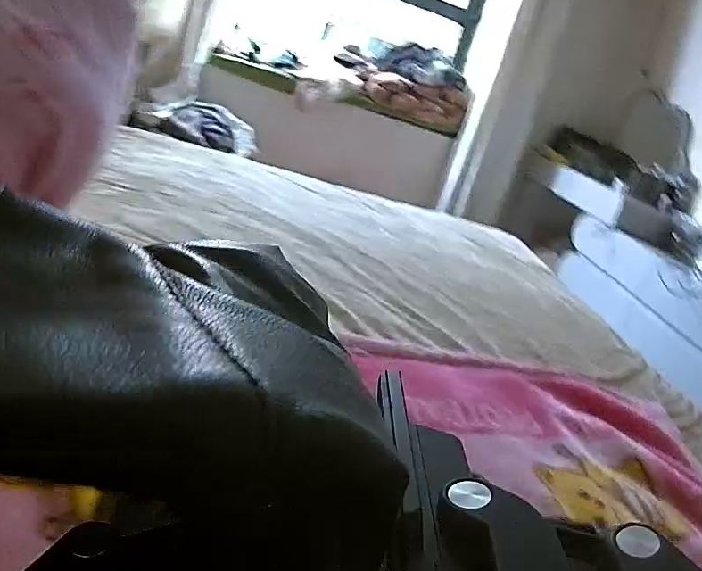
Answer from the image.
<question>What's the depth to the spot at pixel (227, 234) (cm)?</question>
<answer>107 cm</answer>
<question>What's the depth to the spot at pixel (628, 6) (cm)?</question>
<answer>254 cm</answer>
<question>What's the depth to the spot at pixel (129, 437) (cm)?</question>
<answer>5 cm</answer>
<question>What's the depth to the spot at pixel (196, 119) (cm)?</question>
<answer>233 cm</answer>
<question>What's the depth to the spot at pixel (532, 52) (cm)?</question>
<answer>256 cm</answer>
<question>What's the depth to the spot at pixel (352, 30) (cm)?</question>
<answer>290 cm</answer>
